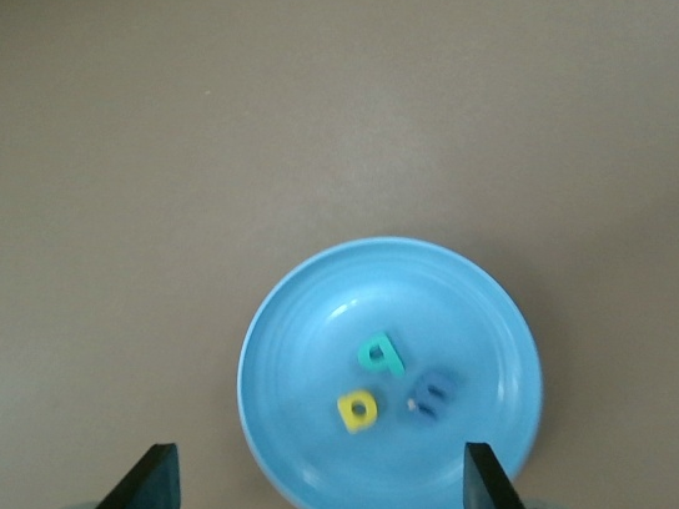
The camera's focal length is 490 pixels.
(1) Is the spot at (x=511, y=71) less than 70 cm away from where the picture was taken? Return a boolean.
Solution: True
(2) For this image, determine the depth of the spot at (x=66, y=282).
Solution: About 35.6 cm.
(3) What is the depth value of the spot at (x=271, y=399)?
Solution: About 33.0 cm.
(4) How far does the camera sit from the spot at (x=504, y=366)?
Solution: About 31.3 cm.
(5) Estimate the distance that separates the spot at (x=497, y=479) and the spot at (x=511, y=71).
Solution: About 28.5 cm.
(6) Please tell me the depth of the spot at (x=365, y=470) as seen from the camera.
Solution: About 32.8 cm.
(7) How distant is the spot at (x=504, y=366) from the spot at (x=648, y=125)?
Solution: About 18.8 cm.
